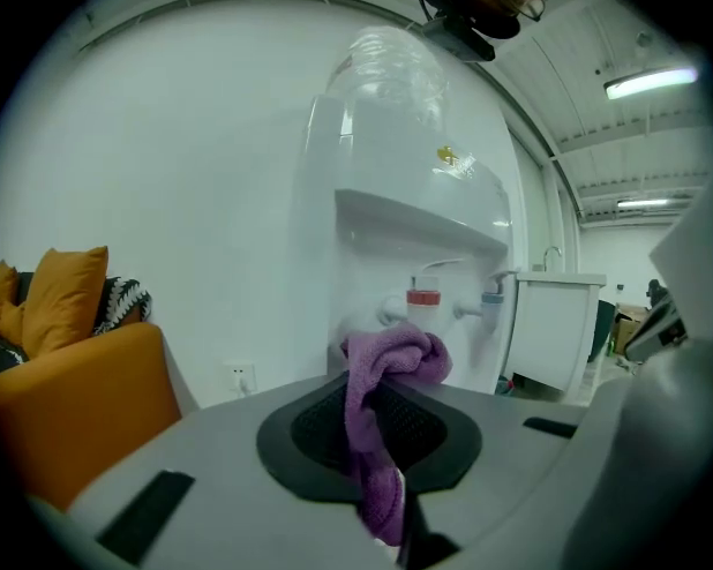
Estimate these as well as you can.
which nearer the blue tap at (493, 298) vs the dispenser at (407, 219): the dispenser
